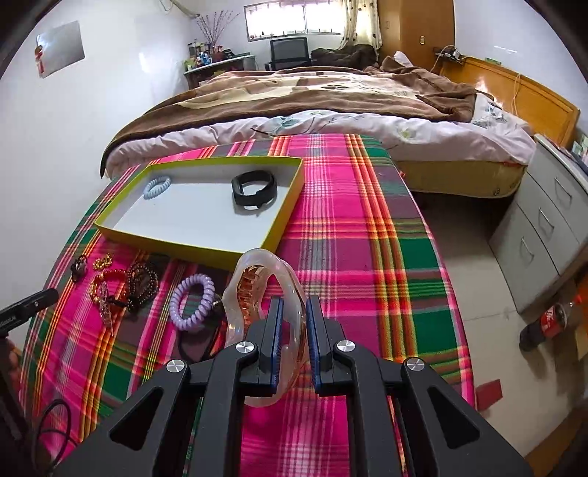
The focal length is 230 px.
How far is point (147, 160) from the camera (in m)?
0.664
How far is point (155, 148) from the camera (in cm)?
63.2
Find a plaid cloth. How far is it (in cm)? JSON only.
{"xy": [358, 244], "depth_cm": 20.9}
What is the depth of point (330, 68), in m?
1.435
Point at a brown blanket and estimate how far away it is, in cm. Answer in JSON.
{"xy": [390, 90], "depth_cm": 92.9}
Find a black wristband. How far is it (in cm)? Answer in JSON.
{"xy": [266, 194], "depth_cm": 24.8}
